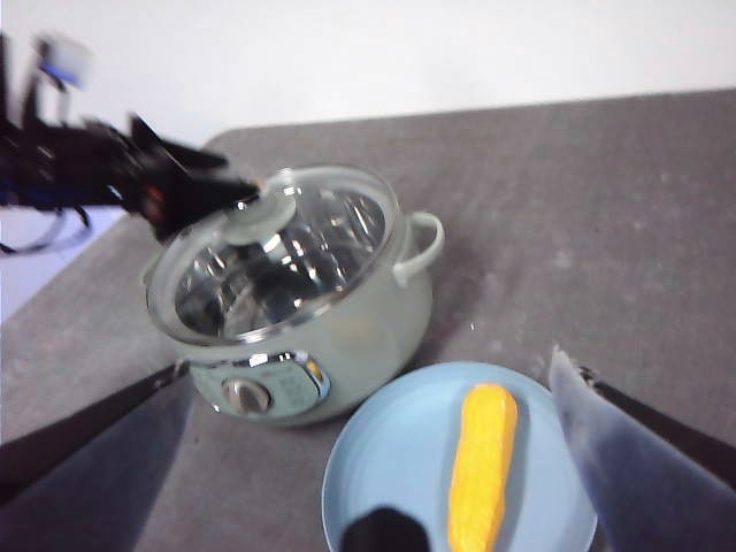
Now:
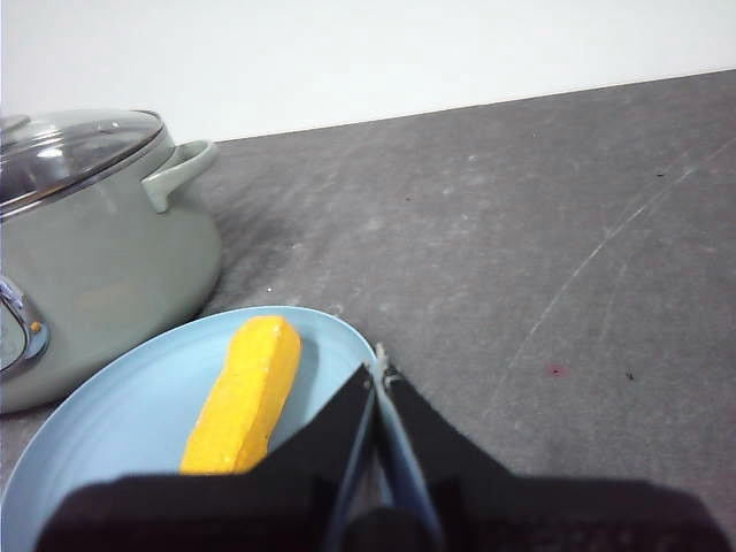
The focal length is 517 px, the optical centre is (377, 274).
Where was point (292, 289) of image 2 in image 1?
[493, 330]
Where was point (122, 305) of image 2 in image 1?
[376, 361]
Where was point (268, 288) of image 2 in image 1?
[470, 324]
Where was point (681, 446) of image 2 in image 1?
out of view
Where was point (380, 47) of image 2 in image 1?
[566, 32]
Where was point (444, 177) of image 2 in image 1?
[634, 203]
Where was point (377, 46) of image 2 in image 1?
[564, 31]
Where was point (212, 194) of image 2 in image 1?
[398, 194]
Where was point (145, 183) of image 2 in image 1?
[395, 272]
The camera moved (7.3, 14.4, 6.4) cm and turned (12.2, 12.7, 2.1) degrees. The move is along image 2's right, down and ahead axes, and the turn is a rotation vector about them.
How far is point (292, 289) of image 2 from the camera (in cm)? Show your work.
Same point in image 1: (493, 330)
Lens distortion: small
With the camera's turn undone = (493, 330) rotated by (-12.2, -12.7, -2.1) degrees = (383, 441)
Parallax in y = 441 - 289 = 152 px
Pixels from centre = 441 - 274 = 167 px
Depth = (focal length × move down - pixels from centre × move ahead) / parallax = (517 × 14.4 - 167 × 6.4) / 152 = (7444.8 - 1068.8) / 152 = 6376 / 152 = 41.9 cm
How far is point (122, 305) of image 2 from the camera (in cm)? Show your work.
Same point in image 1: (376, 361)
Lens distortion: small
With the camera's turn undone = (376, 361) rotated by (-12.2, -12.7, -2.1) degrees = (261, 487)
Parallax in y = 487 - 305 = 182 px
Pixels from centre = 487 - 274 = 213 px
Depth = (focal length × move down - pixels from centre × move ahead) / parallax = (517 × 14.4 - 213 × 6.4) / 182 = (7444.8 - 1363.2) / 182 = 6081.6 / 182 = 33.4 cm
